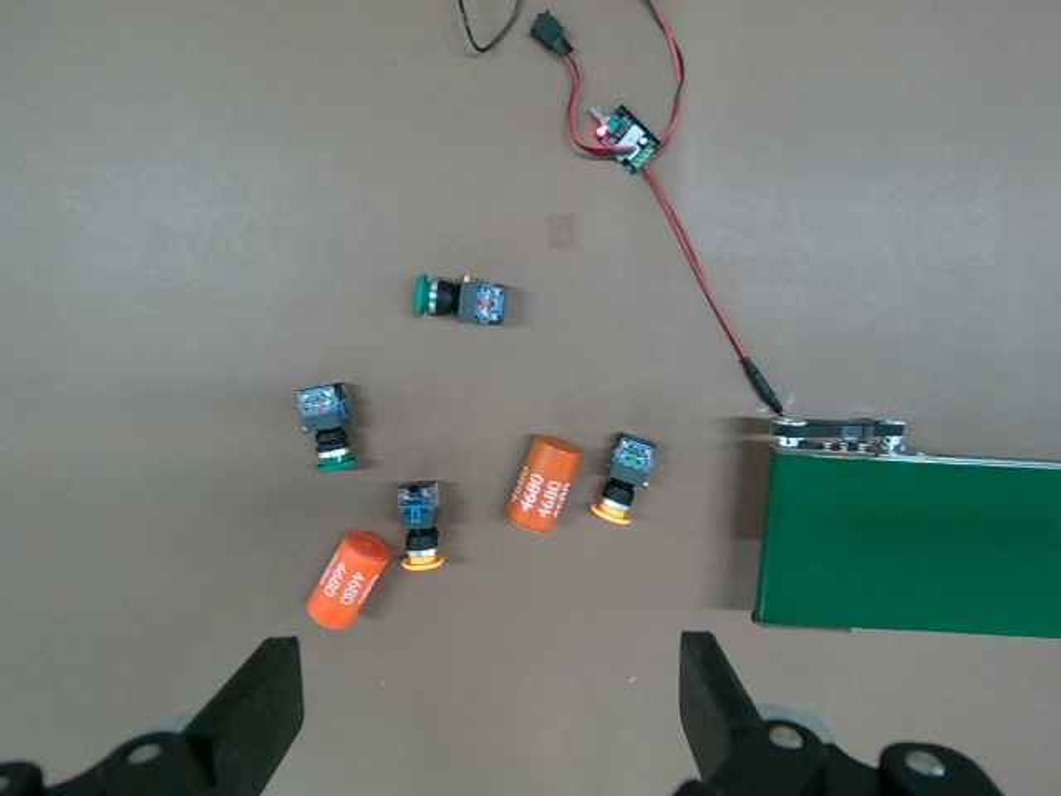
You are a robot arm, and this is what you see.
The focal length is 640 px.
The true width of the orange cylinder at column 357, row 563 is 4.4 cm.
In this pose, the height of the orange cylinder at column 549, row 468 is 4.2 cm.
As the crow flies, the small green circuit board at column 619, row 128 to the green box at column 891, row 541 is 41.7 cm.
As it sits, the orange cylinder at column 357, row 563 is 4.3 cm tall.
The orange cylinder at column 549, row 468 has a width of 4.4 cm.
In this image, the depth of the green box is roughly 53.4 cm.
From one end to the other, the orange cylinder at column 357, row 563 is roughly 9.2 cm.
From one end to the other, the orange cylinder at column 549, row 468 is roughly 8.4 cm.
